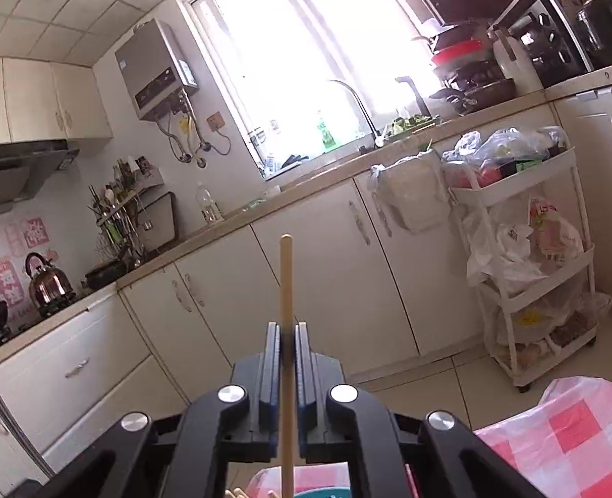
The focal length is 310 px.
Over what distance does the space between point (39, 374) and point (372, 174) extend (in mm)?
1314

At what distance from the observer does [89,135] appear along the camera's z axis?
4.785 feet

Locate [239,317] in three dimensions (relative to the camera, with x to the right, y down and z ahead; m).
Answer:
(-0.254, 0.264, 1.153)

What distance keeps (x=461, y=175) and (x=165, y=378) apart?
1.473 metres

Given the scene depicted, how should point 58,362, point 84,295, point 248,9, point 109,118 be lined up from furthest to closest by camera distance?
point 109,118, point 248,9, point 84,295, point 58,362

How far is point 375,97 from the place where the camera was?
1.400 meters

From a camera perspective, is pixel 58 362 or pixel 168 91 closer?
pixel 58 362

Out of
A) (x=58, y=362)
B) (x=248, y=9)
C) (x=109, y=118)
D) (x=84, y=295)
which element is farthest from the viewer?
(x=109, y=118)

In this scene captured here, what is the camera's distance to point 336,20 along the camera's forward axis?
1.341 metres

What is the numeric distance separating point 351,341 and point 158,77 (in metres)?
1.591

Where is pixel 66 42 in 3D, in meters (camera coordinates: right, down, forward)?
(-1.453, -1.314, 1.156)

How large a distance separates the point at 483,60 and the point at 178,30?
1635 millimetres

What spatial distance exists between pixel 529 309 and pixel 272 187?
126.6cm

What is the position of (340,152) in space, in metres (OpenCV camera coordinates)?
(0.168, -0.466, 1.446)

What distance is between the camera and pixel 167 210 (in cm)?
163.2

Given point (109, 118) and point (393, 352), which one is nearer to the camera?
point (393, 352)

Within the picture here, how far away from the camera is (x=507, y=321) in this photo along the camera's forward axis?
670 mm

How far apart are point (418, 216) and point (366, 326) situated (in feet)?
1.478

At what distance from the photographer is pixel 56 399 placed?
0.747m

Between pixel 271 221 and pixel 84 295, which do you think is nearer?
pixel 271 221

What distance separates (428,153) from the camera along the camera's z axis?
28.75 inches

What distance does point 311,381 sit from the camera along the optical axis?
9.0 centimetres

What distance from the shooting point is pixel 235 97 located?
5.028ft
